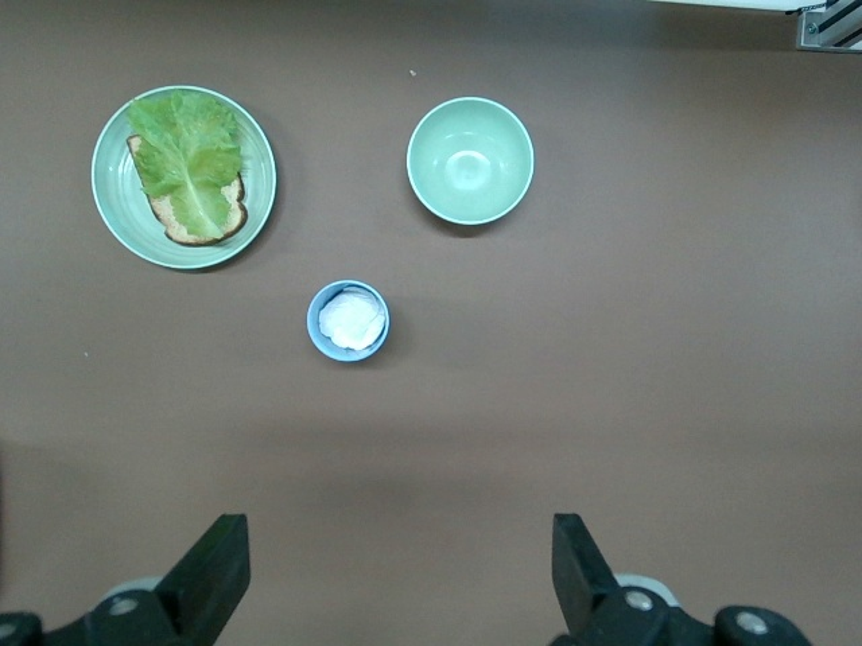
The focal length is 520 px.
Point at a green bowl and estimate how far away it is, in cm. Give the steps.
Pixel: (472, 147)
Endpoints: (407, 160), (534, 160)
Apparent span = 534 - 407 = 127 px
Actual span ≈ 13.6 cm
Depth = focal length * actual span / apparent span = 520 * 13.6 / 127 = 55.7 cm
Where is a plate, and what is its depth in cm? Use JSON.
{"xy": [121, 201], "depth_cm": 57.9}
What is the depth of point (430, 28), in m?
0.60
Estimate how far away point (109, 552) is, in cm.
61.2
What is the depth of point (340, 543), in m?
0.62
